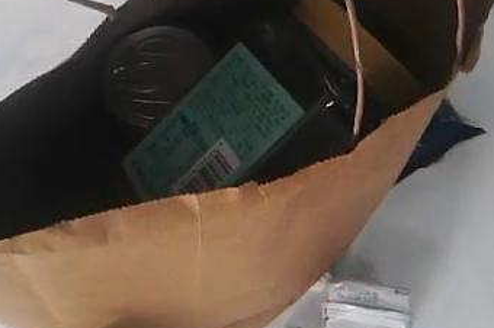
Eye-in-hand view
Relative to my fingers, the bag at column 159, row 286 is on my left.
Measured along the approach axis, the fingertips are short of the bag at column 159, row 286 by 17 cm.
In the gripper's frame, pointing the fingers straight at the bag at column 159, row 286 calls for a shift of 3 cm to the left and 14 cm down.
